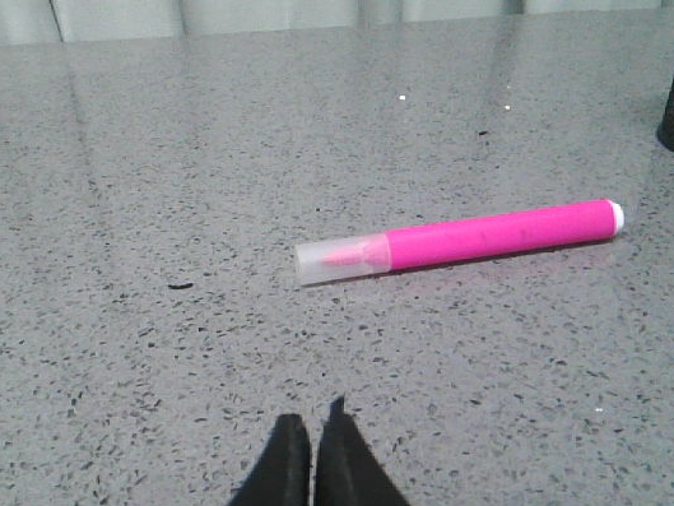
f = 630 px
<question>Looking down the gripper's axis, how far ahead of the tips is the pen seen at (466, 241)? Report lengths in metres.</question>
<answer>The pen seen at (466, 241) is 0.128 metres ahead.</answer>
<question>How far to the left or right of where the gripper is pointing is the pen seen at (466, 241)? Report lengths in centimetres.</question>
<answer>6.0 centimetres right or so.</answer>
